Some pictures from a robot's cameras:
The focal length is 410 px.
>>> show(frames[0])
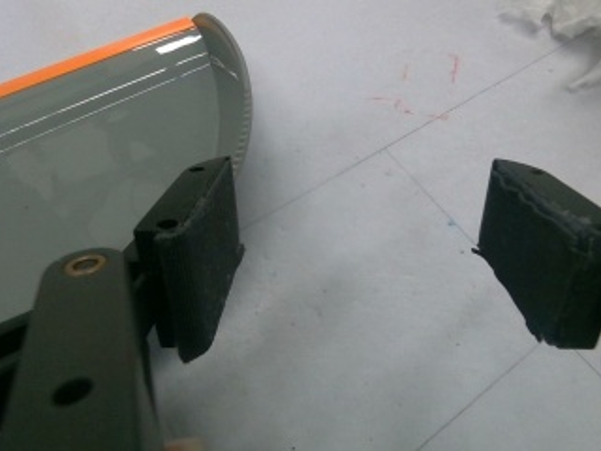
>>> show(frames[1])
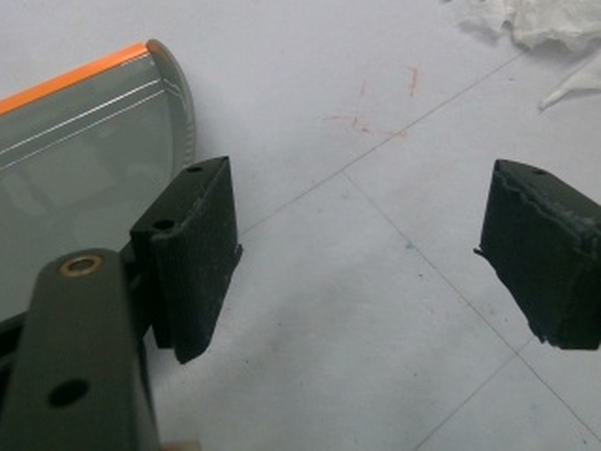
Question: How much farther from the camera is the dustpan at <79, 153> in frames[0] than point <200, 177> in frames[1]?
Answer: 0.078 m

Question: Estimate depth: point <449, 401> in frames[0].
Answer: 0.122 m

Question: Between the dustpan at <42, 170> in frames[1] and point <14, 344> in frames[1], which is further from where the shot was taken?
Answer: The dustpan at <42, 170> in frames[1]

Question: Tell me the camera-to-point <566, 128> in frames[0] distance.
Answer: 0.168 m

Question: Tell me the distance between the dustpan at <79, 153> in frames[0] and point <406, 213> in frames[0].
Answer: 0.136 m

